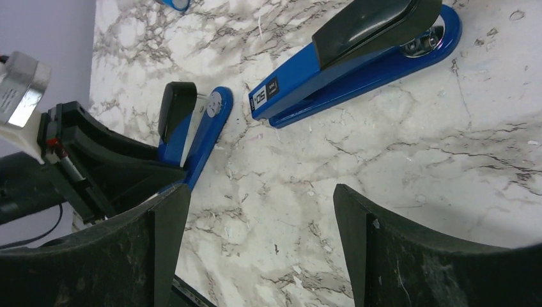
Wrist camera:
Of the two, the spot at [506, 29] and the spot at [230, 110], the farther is the spot at [230, 110].
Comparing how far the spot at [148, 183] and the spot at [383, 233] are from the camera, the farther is the spot at [148, 183].
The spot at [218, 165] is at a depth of 0.312 metres.
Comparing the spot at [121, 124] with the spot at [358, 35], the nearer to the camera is the spot at [358, 35].
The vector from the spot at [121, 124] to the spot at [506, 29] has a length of 0.530 metres.
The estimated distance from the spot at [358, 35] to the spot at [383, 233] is 0.108 metres.
